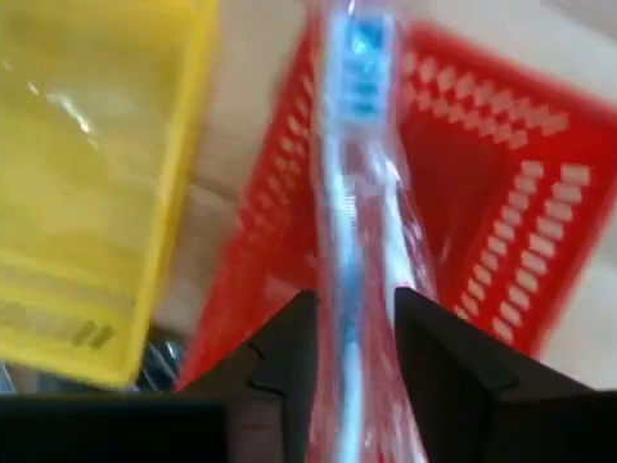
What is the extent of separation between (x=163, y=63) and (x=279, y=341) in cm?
15.0

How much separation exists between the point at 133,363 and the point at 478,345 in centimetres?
11.9

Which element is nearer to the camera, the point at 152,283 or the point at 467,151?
the point at 152,283

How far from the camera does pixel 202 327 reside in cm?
14.3

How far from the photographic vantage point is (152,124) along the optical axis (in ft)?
0.606

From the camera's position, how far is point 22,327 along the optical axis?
15.6cm

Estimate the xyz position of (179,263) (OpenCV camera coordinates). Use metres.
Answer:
(-0.060, 0.015, 0.198)

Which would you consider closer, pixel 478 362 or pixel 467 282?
pixel 478 362

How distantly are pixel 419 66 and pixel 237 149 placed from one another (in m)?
0.086

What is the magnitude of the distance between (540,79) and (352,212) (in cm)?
7.3

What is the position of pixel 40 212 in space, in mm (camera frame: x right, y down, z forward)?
(-122, -8, 192)

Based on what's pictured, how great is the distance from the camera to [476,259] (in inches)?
7.28

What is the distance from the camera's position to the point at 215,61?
18.2 centimetres

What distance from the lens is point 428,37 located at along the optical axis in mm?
127

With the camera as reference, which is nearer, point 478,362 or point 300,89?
point 478,362

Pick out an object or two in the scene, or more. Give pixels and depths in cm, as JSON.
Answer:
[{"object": "bagged toothbrush", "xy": [355, 193], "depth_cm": 12.4}]

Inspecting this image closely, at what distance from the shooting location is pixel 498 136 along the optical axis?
17.1cm

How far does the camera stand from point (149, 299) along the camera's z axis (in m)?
0.141
